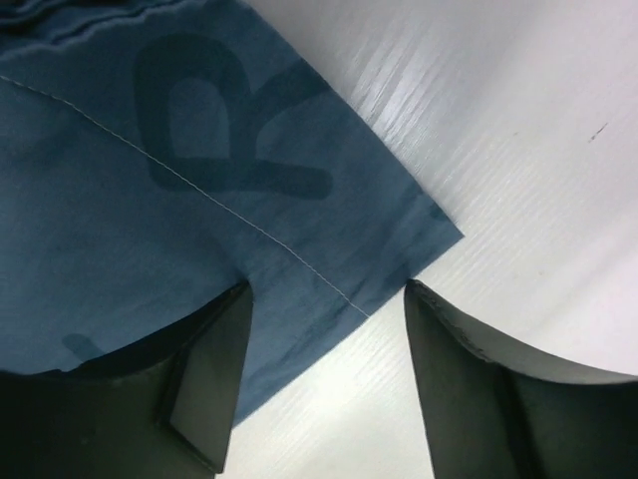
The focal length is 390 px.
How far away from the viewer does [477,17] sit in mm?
104

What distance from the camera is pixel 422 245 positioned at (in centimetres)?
15.1

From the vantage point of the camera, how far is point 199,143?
0.117 meters

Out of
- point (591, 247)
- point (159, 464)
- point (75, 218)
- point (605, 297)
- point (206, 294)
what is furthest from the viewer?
point (605, 297)

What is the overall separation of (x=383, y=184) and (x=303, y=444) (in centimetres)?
17.4

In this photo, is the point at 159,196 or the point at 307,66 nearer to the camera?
the point at 307,66

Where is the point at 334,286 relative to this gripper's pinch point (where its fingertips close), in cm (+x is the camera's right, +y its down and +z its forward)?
(0.3, 0.0, 0.9)

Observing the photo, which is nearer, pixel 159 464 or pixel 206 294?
pixel 159 464

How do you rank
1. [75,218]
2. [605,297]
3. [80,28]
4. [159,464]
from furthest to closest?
[605,297]
[75,218]
[80,28]
[159,464]

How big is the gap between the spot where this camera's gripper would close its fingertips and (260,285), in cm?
2.5

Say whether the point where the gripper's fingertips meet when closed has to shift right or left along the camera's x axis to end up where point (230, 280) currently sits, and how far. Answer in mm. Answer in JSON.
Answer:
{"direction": "left", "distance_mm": 36}

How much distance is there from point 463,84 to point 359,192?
0.150ft

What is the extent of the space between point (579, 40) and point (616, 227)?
0.291 feet

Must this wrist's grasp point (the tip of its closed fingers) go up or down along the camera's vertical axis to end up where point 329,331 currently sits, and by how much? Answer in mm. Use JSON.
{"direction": "down", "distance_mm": 21}

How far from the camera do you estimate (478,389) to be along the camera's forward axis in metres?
0.075

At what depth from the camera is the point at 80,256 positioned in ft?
0.409

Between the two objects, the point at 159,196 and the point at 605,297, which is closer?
the point at 159,196

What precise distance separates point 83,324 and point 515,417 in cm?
14.1

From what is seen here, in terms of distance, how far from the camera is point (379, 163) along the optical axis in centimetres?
12.7

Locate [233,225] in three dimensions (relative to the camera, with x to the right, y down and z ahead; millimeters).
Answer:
(-31, -5, 135)

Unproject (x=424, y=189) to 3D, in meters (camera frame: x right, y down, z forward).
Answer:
(0.035, -0.018, 0.134)

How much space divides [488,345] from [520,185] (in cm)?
8.0

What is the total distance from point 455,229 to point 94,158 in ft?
0.405

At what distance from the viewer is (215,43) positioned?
0.341 ft

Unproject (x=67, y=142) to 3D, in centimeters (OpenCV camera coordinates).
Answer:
(-7.2, -2.7, 10.8)

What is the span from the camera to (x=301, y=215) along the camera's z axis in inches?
5.39

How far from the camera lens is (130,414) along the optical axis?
0.060 meters
